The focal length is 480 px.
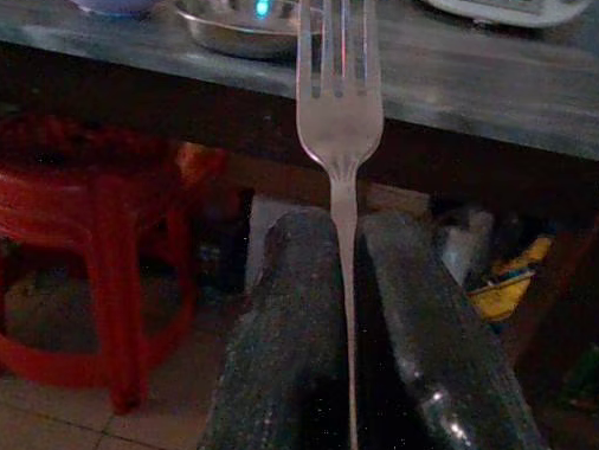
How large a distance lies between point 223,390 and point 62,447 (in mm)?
966

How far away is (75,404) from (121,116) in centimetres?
67.8

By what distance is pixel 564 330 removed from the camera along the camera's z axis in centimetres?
52.7

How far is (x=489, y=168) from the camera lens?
0.42 meters

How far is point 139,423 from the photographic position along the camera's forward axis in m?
0.90

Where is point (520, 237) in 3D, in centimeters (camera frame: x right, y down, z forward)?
(39.3, 2.1, 85.8)

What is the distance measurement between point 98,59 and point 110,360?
0.59m

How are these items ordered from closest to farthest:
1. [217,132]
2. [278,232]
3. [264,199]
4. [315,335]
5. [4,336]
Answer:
[315,335] → [278,232] → [217,132] → [4,336] → [264,199]

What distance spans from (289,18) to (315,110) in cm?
41.0

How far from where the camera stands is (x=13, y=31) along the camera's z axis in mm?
414

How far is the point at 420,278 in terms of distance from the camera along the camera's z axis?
0.07m

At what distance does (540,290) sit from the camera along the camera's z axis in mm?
530

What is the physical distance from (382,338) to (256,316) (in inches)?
0.69

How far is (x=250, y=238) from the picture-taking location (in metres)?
1.09

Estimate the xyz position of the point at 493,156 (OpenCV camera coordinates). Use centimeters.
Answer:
(16.7, -5.9, 41.3)

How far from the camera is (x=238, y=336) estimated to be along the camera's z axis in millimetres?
65

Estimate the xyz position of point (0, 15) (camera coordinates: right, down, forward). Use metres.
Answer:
(-0.276, -0.193, 0.429)

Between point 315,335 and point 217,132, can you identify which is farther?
point 217,132

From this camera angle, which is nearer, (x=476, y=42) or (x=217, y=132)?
(x=217, y=132)

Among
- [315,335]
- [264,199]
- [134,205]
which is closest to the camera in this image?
[315,335]

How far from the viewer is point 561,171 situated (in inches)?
16.22

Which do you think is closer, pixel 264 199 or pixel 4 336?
pixel 4 336

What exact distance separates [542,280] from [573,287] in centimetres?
4.0
